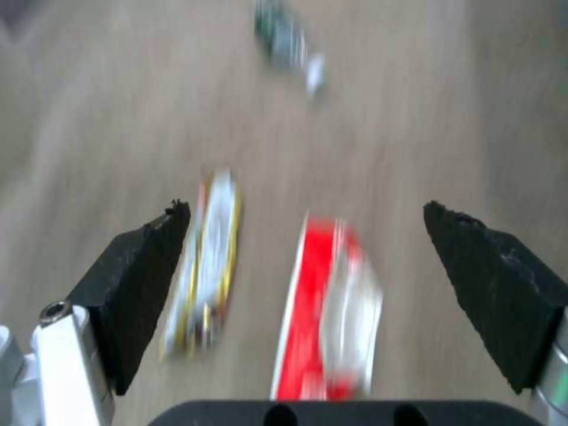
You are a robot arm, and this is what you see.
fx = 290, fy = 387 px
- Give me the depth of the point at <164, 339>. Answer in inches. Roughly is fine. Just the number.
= 14
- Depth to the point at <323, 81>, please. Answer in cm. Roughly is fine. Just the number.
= 44
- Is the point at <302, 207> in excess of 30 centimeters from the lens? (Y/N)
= Y
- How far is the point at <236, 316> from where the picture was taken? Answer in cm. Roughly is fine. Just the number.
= 34
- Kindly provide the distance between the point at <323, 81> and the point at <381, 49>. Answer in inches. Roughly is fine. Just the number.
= 5
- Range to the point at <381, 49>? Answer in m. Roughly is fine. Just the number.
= 0.47
